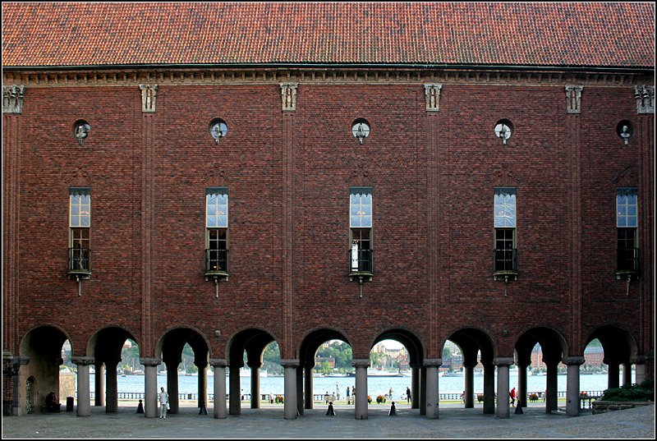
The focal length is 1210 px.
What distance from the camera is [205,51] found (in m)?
51.8

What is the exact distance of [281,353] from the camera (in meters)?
49.9

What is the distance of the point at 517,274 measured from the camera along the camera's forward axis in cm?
5059

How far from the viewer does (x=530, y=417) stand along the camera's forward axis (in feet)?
170

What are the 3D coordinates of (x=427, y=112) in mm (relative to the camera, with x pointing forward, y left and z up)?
(50938, -4150, 4546)

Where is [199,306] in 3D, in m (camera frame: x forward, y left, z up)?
(50.50, 5.34, -3.59)

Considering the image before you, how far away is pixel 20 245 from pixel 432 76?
1876 centimetres

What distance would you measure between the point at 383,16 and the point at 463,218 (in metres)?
9.97

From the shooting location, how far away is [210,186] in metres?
51.0

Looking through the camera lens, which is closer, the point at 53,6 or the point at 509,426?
the point at 509,426

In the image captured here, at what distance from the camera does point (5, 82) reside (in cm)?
5172

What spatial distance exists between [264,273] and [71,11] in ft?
49.8

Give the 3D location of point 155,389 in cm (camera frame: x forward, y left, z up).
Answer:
(5059, 720, -705)

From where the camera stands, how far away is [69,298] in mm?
50906

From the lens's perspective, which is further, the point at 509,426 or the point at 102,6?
the point at 102,6

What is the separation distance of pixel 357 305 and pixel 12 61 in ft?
58.8

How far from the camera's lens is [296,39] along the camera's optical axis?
52281 mm

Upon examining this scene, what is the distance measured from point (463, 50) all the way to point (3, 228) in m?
20.9

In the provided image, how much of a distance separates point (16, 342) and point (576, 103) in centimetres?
2559

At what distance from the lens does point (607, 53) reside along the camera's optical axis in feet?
170
